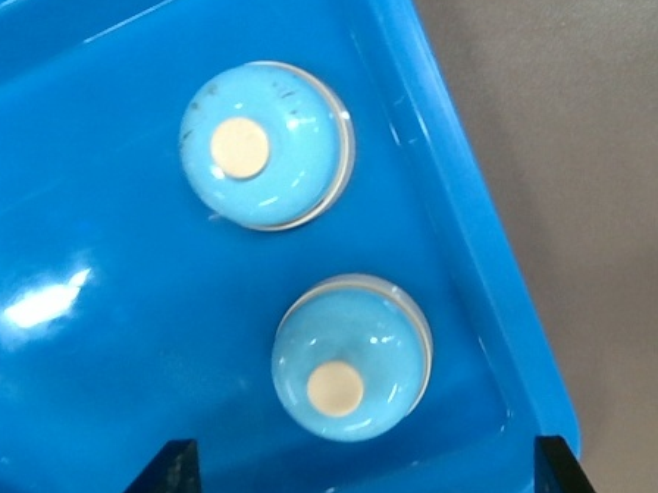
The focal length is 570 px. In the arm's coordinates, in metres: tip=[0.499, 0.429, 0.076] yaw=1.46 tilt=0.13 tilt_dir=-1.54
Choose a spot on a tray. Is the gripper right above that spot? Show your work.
Tray: pixel (72, 56)
Spot straight below the gripper: (388, 391)
Offset right in the image ≈ -0.134 m
Offset up in the image ≈ 0.127 m
Image right, in the arm's axes = (cos(yaw), sin(yaw)) = (cos(1.46), sin(1.46)) = (0.111, 0.994)
Image up, in the arm's axes = (-sin(yaw), cos(yaw)) = (-0.994, 0.111)
Move = offset right * image right + offset up * image up = -0.134 * (0.111, 0.994) + 0.127 * (-0.994, 0.111) = (-0.141, -0.119) m
Target = tip + move = (0.499, 0.429) + (-0.141, -0.119) = (0.358, 0.310) m
Distance to move = sqrt((-0.141)^2 + (-0.119)^2) = 0.185 m
Lined up (within 0.02 m)? 0.185 >= 0.02, so no
